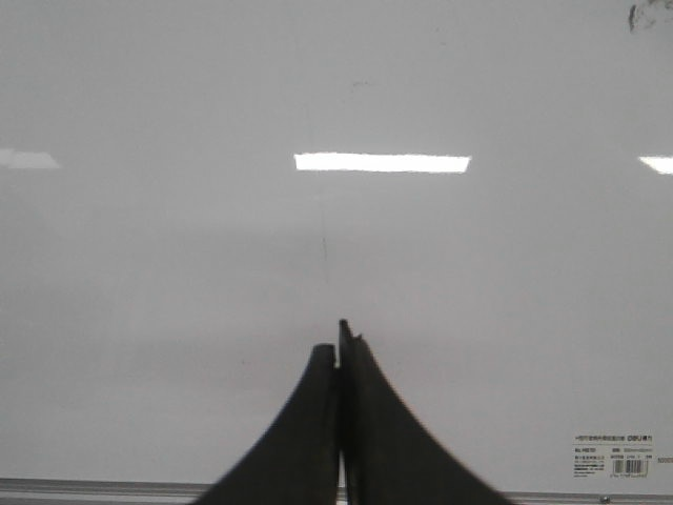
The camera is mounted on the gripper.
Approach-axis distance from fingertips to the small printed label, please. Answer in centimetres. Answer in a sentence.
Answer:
The small printed label is 16.1 cm ahead.
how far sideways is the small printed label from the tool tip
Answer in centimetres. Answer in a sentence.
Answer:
My estimate is 17.0 cm right.
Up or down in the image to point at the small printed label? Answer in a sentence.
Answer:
The answer is down.
